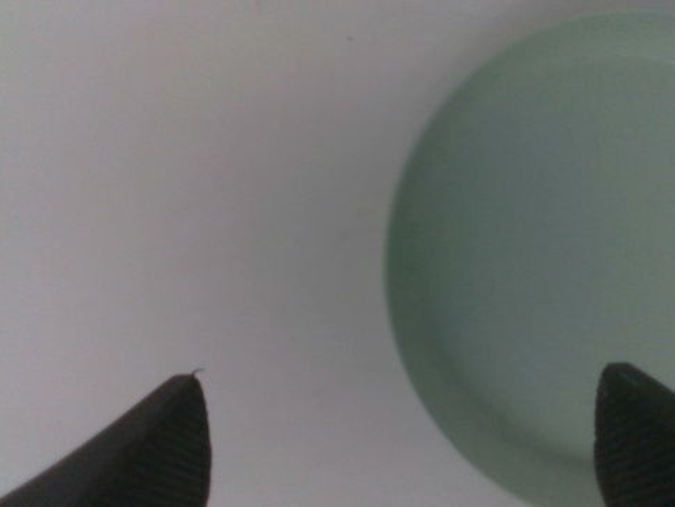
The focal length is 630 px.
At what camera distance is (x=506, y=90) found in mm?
236

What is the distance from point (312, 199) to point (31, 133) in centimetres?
10.5

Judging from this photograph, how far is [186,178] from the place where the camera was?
24.3cm

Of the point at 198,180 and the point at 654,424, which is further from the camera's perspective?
the point at 198,180

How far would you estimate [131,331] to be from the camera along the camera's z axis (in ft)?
0.807

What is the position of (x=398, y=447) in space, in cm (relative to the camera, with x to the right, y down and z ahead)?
(2.4, 7.5, 24.4)

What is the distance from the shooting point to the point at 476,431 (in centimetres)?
24.2

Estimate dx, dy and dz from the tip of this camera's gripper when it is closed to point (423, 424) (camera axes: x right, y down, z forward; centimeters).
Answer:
(2.0, 3.7, 12.5)

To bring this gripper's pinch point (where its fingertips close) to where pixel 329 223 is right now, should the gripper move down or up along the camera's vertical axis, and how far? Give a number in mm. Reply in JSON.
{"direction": "up", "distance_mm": 41}

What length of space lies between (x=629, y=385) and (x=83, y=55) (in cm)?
22.0

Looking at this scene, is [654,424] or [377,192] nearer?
[654,424]

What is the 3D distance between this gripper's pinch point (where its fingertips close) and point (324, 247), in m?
0.129

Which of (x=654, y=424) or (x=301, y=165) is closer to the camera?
(x=654, y=424)

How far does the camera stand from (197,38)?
0.788ft

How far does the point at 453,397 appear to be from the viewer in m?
0.242

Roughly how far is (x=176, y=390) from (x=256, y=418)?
143 millimetres

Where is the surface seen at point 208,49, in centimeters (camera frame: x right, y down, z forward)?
(-4.7, -7.5, 24.0)

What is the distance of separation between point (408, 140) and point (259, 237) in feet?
0.220

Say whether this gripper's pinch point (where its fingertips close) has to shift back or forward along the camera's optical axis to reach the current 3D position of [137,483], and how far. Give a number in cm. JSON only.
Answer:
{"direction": "back", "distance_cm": 2.7}

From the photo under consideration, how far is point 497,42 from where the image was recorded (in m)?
0.237

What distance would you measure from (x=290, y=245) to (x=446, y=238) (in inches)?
2.33

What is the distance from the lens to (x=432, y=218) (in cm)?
24.0

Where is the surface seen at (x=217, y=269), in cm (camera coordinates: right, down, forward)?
(-4.5, 0.6, 24.4)

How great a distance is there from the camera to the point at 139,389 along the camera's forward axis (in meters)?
0.247

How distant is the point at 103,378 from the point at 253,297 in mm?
64
